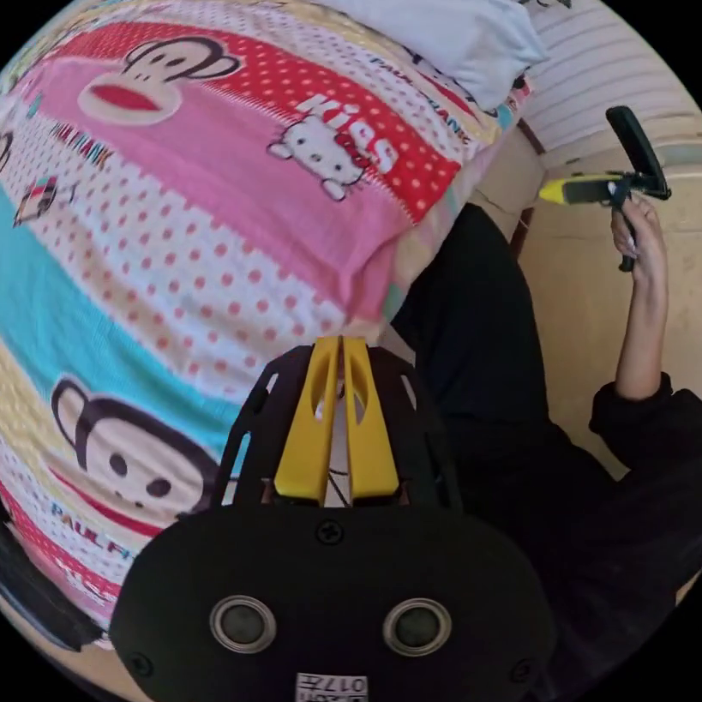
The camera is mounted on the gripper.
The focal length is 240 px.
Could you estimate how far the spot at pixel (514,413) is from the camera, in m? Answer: 0.289 m
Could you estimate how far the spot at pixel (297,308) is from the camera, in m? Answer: 0.165 m
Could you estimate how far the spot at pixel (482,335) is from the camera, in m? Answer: 0.277 m
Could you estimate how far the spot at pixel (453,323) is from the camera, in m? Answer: 0.283 m
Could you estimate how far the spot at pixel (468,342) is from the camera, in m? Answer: 0.282 m
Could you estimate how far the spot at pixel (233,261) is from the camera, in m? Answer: 0.144 m
